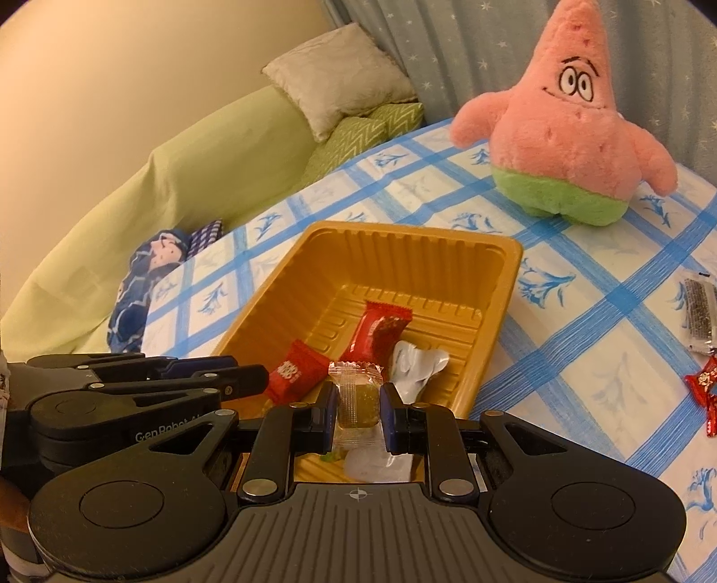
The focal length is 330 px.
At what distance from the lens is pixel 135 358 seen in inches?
6.75

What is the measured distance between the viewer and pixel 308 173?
1109 mm

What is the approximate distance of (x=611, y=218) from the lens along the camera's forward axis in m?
0.255

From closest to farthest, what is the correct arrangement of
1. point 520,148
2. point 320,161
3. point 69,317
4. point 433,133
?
point 520,148 < point 433,133 < point 320,161 < point 69,317

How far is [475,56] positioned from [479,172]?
537 millimetres

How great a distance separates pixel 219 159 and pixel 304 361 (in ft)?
3.713

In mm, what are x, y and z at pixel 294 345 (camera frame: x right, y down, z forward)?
(-58, 32, 302)

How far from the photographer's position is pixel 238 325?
283 mm

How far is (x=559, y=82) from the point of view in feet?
0.695

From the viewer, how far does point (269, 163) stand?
1.173 m

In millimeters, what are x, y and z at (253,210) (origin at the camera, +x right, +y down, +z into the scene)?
(-418, -400, 1264)

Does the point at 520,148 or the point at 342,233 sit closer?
the point at 520,148

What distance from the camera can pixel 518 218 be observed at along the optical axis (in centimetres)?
33.4

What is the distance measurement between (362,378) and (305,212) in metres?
0.407

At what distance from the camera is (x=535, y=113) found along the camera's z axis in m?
0.230

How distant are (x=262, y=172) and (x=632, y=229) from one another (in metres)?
1.221

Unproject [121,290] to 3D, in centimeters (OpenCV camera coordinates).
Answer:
(-86.9, -7.1, 101.1)

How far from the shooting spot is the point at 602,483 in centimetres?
4.9

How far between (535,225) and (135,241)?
56.29 inches

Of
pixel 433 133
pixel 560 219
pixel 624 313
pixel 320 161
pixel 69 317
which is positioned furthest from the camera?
pixel 69 317

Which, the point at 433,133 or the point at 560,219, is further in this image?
the point at 433,133

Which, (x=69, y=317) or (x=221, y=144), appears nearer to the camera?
(x=221, y=144)

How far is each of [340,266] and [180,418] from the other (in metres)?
0.255
